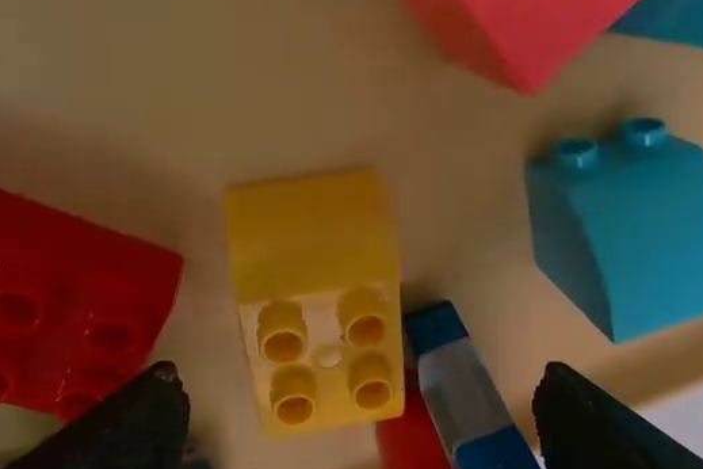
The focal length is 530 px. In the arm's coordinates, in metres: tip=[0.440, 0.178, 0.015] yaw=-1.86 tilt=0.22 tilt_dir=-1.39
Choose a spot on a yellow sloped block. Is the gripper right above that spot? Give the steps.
Yellow sloped block: pixel (316, 296)
Spot straight below the gripper: (347, 355)
Offset right in the image ≈ -0.006 m
Offset up in the image ≈ 0.015 m
Image right, in the arm's axes = (cos(yaw), sin(yaw)) = (cos(-1.86), sin(-1.86)) = (-0.285, -0.958)
Image up, in the arm's axes = (-sin(yaw), cos(yaw)) = (0.958, -0.285)
Move = offset right × image right + offset up × image up = -0.006 × (-0.285, -0.958) + 0.015 × (0.958, -0.285) = (0.016, 0.001) m
Target = tip + move = (0.440, 0.178) + (0.016, 0.001) = (0.456, 0.179) m
Length of the move = √(0.016² + 0.001²) = 0.016 m
Lined up (within 0.02 m)? 0.016 < 0.02, so yes
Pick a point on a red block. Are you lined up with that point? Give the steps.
Red block: pixel (33, 290)
Spot straight below the gripper: (347, 355)
Offset right in the image ≈ -0.055 m
Offset up in the image ≈ 0.019 m
Image right, in the arm's axes = (cos(yaw), sin(yaw)) = (cos(-1.86), sin(-1.86)) = (-0.285, -0.958)
Image up, in the arm's axes = (-sin(yaw), cos(yaw)) = (0.958, -0.285)
Move = offset right × image right + offset up × image up = -0.055 × (-0.285, -0.958) + 0.019 × (0.958, -0.285) = (0.034, 0.047) m
Target = tip + move = (0.440, 0.178) + (0.034, 0.047) = (0.474, 0.225) m
Length of the move = √(0.034² + 0.047²) = 0.058 m
Lined up (within 0.02 m)? 0.058 ≥ 0.02, so no
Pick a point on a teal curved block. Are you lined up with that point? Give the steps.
Teal curved block: pixel (642, 229)
Spot straight below the gripper: (347, 355)
Offset right in the image ≈ 0.060 m
Offset up in the image ≈ 0.023 m
Image right, in the arm's axes = (cos(yaw), sin(yaw)) = (cos(-1.86), sin(-1.86)) = (-0.285, -0.958)
Image up, in the arm's axes = (-sin(yaw), cos(yaw)) = (0.958, -0.285)
Move = offset right × image right + offset up × image up = 0.060 × (-0.285, -0.958) + 0.023 × (0.958, -0.285) = (0.005, -0.064) m
Target = tip + move = (0.440, 0.178) + (0.005, -0.064) = (0.445, 0.114) m
Length of the move = √(0.005² + (-0.064)²) = 0.064 m
Lined up (within 0.02 m)? 0.064 ≥ 0.02, so no
